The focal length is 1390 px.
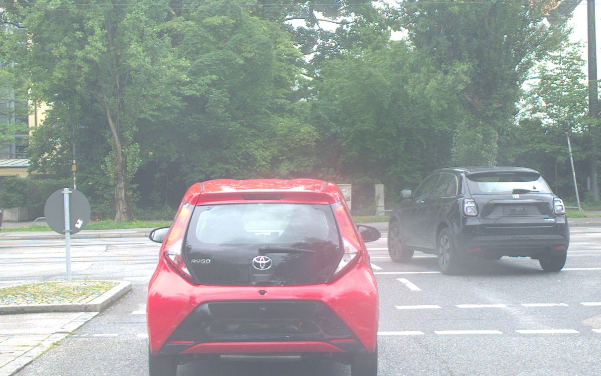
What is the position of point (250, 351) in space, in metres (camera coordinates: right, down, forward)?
(-0.33, 1.06, 9.08)

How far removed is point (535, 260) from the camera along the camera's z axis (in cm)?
1973

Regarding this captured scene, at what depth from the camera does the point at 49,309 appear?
15.0m

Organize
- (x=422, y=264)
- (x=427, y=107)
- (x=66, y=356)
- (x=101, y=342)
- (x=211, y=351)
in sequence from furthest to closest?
1. (x=427, y=107)
2. (x=422, y=264)
3. (x=101, y=342)
4. (x=66, y=356)
5. (x=211, y=351)

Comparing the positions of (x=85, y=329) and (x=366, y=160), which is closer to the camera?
(x=85, y=329)

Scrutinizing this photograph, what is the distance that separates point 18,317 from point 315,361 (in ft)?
21.5

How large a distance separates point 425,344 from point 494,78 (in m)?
31.5

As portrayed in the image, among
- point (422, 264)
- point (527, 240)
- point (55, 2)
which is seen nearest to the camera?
point (527, 240)

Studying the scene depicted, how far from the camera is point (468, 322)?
46.9 ft

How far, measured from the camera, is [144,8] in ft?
137

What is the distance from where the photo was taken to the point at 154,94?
49424mm

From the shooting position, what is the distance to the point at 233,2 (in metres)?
51.3

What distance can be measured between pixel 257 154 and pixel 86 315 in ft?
114

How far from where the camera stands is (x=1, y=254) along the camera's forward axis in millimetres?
27602

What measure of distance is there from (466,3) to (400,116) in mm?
9471

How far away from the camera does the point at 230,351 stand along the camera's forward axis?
906cm

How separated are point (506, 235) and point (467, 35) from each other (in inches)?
1244

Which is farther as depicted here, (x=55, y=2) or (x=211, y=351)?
(x=55, y=2)

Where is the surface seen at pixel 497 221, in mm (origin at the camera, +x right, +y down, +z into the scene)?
(2674, 453, 18898)

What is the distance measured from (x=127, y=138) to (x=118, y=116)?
5.48 m

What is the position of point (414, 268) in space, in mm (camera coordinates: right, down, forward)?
(1735, 1219, 21238)

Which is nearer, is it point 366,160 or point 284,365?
point 284,365

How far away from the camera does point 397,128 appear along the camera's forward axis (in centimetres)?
4962
